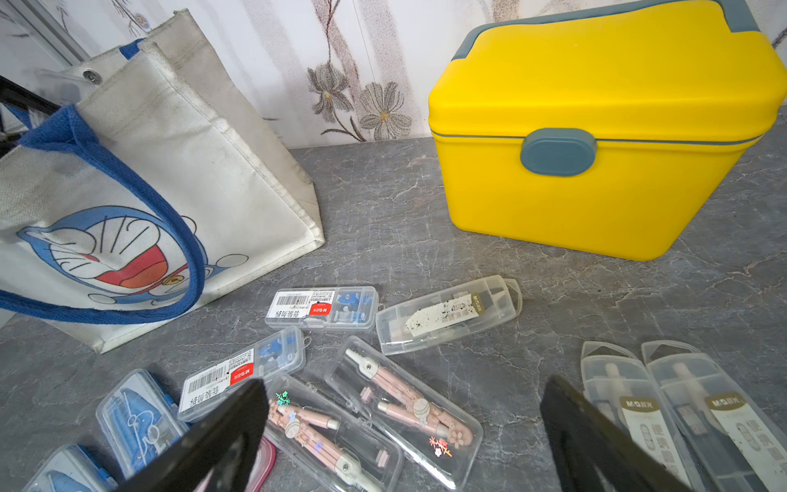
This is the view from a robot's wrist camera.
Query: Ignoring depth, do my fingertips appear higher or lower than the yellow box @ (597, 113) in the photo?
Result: lower
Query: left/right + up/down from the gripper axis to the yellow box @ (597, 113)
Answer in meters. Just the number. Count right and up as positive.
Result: [+0.123, +0.076]
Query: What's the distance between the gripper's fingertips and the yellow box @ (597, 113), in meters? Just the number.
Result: 0.193
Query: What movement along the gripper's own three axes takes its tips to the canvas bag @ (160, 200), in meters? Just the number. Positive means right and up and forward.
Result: [-0.198, +0.013, +0.152]
